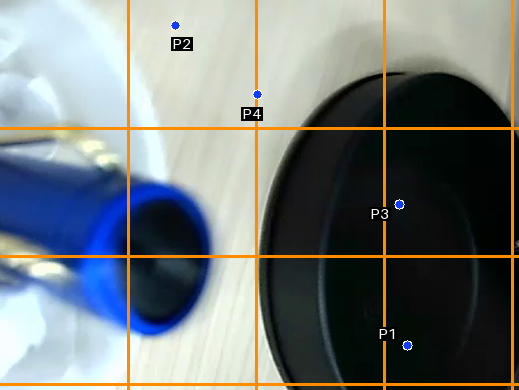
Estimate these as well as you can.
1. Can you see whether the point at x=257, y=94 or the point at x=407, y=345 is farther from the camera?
the point at x=407, y=345
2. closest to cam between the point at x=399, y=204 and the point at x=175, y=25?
the point at x=175, y=25
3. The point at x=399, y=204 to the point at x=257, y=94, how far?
~81 millimeters
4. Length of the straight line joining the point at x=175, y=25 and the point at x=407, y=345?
~162 millimeters
